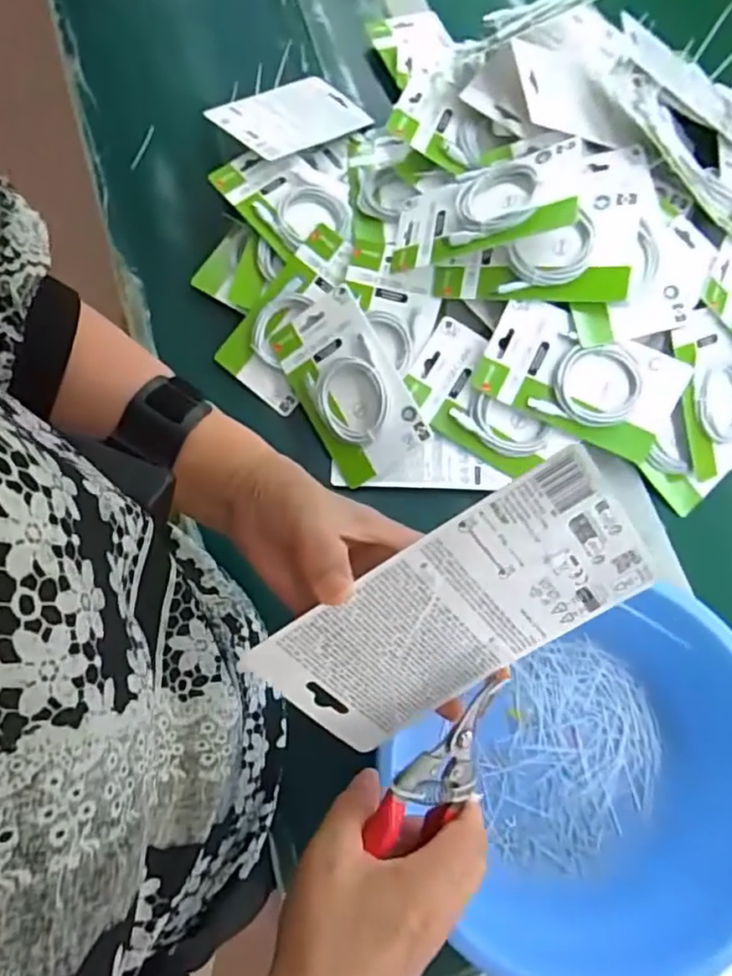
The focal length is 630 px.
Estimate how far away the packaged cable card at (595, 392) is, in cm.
61.3
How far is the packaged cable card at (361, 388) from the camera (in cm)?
62.7
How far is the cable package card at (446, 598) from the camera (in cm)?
30.1
